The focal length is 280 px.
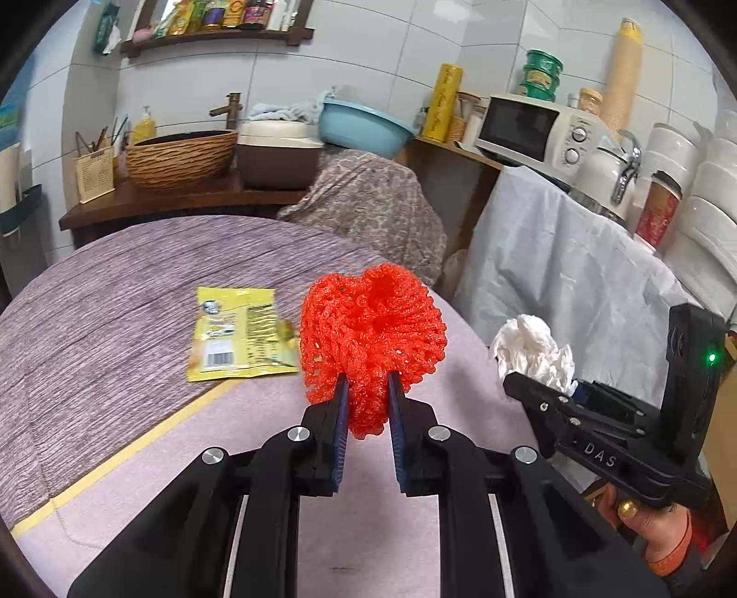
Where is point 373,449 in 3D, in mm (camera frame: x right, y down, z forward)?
(3, 115, 210)

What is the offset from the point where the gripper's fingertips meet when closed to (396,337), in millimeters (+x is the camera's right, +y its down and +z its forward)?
(13, -20, 6)

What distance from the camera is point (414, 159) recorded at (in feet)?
3.938

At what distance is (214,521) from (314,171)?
78.0 centimetres

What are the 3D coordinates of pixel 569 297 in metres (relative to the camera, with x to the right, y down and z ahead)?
(0.431, -0.022, 0.503)

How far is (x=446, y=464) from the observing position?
6.4cm

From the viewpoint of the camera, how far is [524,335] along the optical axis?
0.580 ft

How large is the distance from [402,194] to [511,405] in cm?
71.8

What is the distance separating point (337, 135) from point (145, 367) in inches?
31.96

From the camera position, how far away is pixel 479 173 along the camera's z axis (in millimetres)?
959

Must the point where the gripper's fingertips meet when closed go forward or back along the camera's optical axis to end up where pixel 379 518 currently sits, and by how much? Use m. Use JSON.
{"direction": "forward", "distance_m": 0.033}

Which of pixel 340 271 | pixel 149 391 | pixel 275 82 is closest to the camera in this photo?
pixel 149 391

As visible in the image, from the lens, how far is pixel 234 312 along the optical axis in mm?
278

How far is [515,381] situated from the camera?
171 mm

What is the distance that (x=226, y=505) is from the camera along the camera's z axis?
5.2cm

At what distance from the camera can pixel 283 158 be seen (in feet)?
1.988

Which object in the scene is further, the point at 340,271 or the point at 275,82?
the point at 275,82

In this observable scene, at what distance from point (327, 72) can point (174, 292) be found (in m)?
1.065

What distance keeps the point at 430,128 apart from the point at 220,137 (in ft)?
2.600

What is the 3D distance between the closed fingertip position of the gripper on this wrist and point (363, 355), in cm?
1.3

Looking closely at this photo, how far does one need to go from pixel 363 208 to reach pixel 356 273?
451mm

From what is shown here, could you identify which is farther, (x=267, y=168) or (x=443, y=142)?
(x=443, y=142)

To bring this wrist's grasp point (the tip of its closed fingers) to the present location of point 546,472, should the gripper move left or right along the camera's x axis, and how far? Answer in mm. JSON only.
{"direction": "right", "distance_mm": 45}

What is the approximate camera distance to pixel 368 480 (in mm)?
187

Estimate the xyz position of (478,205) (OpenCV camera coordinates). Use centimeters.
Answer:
(42.2, -39.7, 99.2)

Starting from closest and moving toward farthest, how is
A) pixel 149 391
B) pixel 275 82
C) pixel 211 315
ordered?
pixel 149 391
pixel 211 315
pixel 275 82

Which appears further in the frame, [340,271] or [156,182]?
[156,182]
